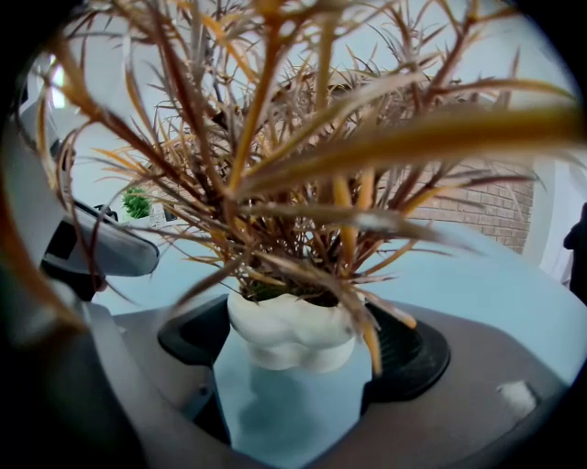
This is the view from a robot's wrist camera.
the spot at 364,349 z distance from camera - 10.4 cm
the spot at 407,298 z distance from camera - 14.3 cm
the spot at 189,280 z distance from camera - 19.8 cm
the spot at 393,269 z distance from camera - 20.6 cm
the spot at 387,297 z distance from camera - 15.4 cm
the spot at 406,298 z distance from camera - 14.3 cm
